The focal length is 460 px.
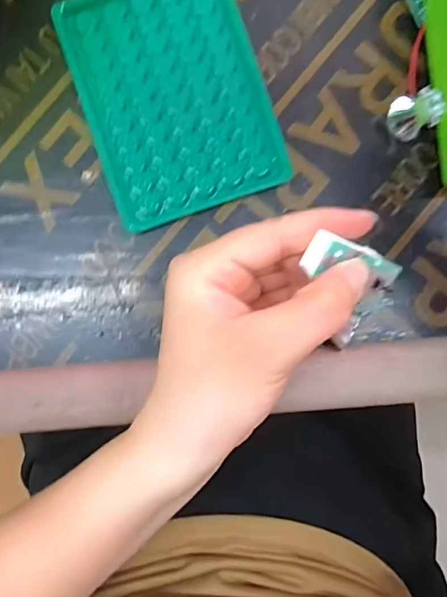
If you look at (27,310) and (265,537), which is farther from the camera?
(265,537)

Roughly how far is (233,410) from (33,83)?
20.3 centimetres

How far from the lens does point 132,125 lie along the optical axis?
0.241 m

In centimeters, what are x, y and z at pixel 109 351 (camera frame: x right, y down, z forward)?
(-6.2, 2.9, 24.2)

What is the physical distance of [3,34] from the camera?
0.787 ft

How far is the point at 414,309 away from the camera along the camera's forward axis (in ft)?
0.843

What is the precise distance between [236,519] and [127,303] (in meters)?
0.173

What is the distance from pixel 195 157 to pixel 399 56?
0.125 metres

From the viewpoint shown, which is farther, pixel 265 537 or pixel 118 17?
pixel 265 537

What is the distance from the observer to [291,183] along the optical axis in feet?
0.827

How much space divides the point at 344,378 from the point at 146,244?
126 millimetres

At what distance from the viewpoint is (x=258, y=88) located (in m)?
0.246

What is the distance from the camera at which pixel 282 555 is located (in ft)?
0.971

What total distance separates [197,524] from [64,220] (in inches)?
8.55

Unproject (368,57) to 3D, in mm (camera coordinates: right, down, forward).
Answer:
(78, -132, 256)

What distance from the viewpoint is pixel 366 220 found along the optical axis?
19.1 cm

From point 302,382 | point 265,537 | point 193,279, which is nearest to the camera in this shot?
point 193,279

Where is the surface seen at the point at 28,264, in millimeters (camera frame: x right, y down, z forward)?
(-106, -18, 238)

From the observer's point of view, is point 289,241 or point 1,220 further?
point 1,220

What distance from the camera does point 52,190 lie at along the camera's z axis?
0.240 metres

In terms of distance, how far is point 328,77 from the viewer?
0.833 ft

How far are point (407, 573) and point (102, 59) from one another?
38.9 centimetres

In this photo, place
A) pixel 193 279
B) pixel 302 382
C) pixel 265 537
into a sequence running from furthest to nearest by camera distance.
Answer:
pixel 265 537 > pixel 302 382 > pixel 193 279
